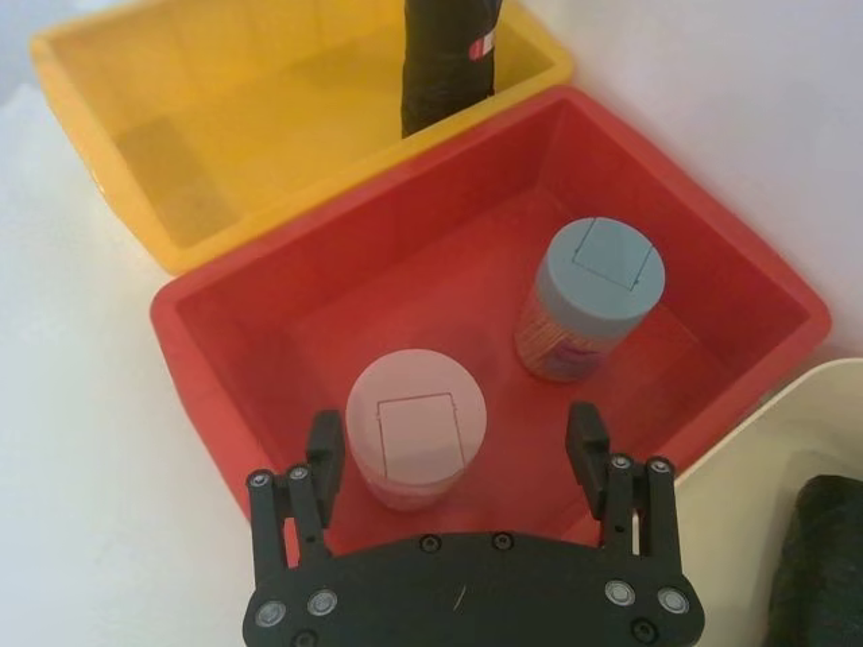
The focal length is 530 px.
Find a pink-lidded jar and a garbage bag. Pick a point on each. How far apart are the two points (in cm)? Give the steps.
Pink-lidded jar: pixel (415, 429), depth ≈ 18.0 cm
Garbage bag: pixel (452, 55), depth ≈ 25.3 cm
Difference in the image plane ≈ 16.5 cm
Depth difference = 25.3 - 18.0 = 7.3 cm
Total distance = sqrt(difference in the image plane^2 + depth difference^2) = sqrt(16.5^2 + 7.3^2) = 18.0 cm
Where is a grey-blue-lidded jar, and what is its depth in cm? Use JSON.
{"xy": [600, 289], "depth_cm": 20.9}
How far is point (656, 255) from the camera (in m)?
0.216
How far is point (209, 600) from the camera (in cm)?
23.1
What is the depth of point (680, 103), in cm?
26.1
